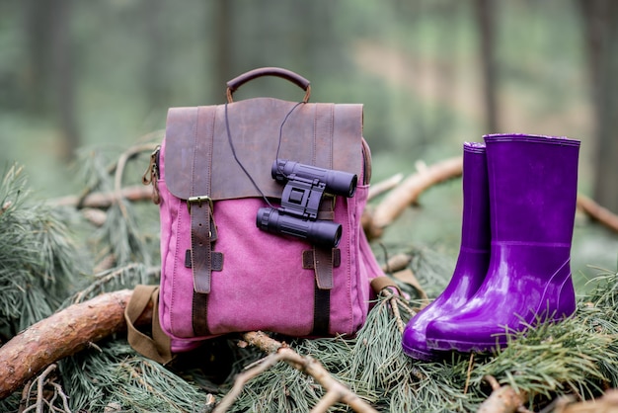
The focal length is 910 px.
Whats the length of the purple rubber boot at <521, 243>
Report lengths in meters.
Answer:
Roughly 0.3 m
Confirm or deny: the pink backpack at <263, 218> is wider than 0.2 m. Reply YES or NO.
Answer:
YES
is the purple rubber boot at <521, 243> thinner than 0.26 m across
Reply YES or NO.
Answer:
YES
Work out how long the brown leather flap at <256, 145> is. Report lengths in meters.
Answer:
Roughly 0.3 m
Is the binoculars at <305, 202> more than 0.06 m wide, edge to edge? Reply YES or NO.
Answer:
YES
